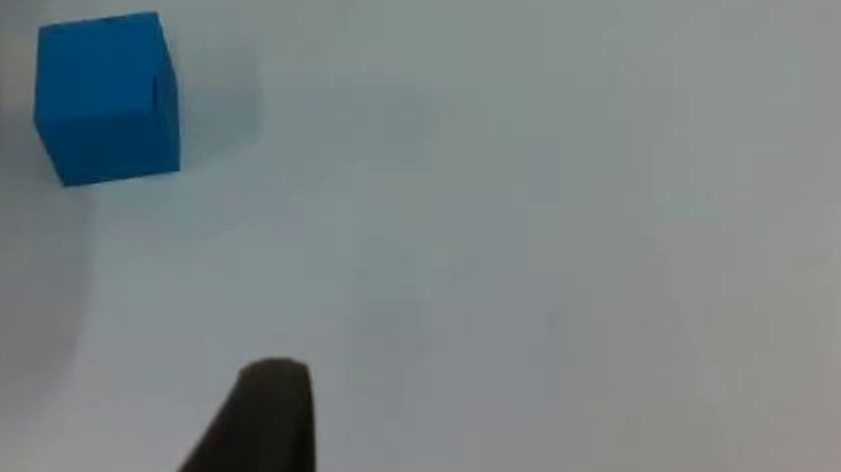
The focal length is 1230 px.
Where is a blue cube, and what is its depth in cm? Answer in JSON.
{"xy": [107, 97], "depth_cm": 48.9}
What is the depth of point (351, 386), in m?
0.46
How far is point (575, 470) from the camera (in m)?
0.44
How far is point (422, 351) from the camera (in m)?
0.47
